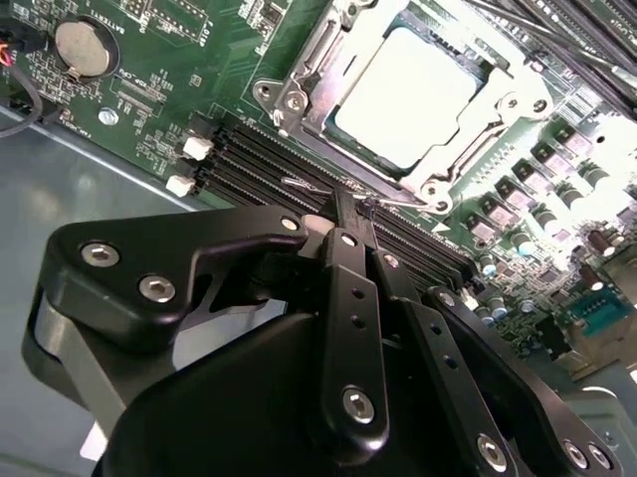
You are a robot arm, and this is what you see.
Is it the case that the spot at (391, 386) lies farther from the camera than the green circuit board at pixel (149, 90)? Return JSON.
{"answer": false}
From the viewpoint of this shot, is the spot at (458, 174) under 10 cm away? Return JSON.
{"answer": false}
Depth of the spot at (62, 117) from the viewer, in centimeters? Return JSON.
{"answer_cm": 17.1}
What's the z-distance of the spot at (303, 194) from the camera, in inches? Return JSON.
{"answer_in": 7.2}
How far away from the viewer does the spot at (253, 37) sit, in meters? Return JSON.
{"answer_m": 0.147}
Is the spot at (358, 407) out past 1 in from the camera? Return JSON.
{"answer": true}
